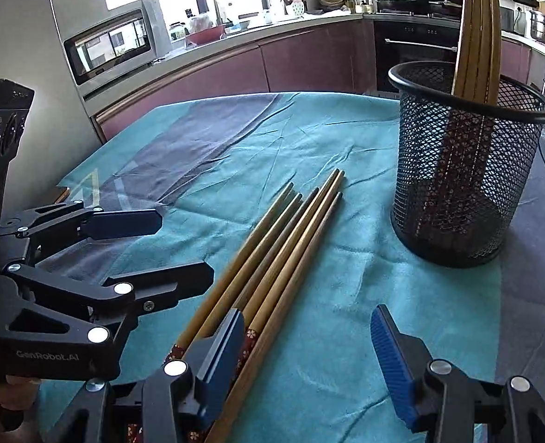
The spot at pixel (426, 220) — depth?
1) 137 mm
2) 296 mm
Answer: 1
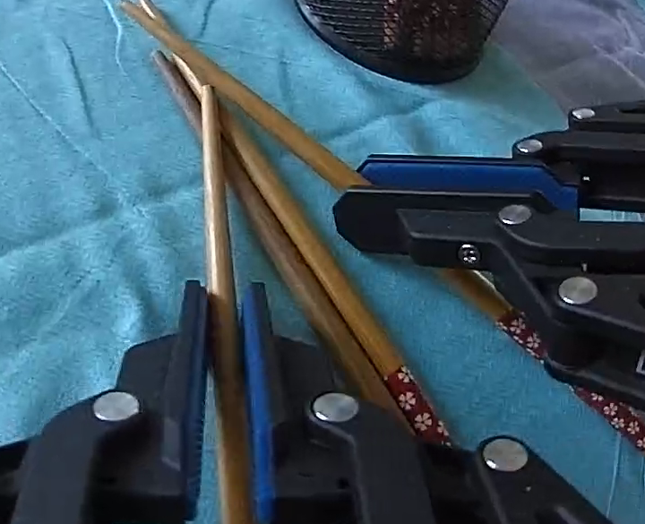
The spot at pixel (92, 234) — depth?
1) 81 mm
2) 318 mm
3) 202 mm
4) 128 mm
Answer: 4
